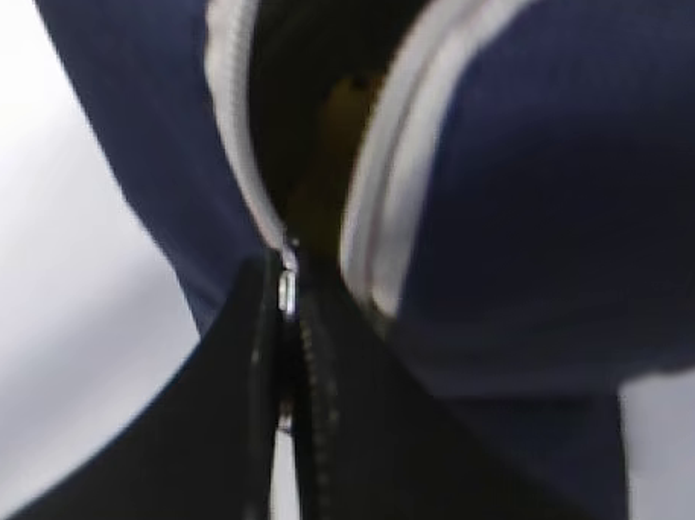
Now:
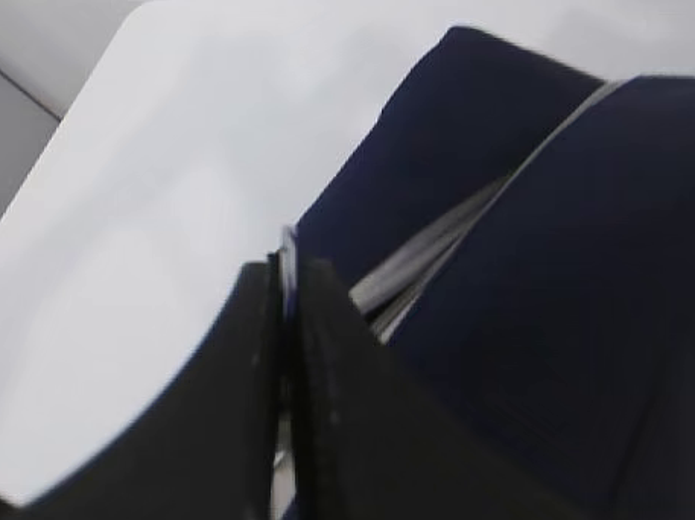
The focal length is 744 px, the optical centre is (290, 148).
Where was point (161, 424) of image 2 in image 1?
on the gripper
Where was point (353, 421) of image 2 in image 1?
on the gripper
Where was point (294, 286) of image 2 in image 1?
on the gripper
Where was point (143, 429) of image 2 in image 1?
on the gripper
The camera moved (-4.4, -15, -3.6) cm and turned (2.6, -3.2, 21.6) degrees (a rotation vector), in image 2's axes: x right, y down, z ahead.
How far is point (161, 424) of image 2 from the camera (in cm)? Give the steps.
Match in image 1: it moves with the camera, so can't triangulate
Depth by eye ~ 7.3 cm
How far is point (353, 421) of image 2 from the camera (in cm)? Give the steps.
Match in image 1: it moves with the camera, so can't triangulate
Depth by eye ~ 7.3 cm
